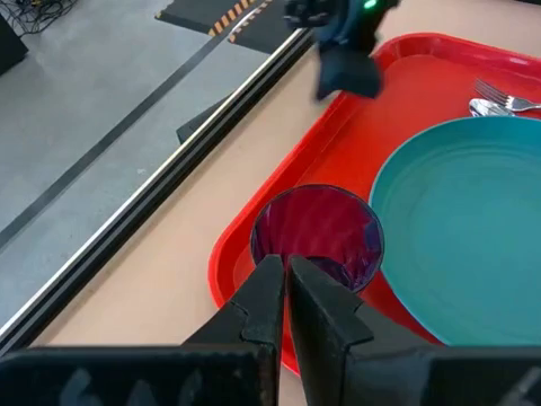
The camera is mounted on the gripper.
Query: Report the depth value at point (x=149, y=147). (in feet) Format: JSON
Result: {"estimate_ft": 5.4}
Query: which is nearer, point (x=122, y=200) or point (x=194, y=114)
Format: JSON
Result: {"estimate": "point (x=122, y=200)"}
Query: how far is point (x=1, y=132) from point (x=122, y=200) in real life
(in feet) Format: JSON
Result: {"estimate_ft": 3.1}
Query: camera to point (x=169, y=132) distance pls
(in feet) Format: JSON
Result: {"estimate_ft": 5.5}
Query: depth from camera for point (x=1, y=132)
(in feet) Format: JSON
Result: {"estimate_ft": 6.1}
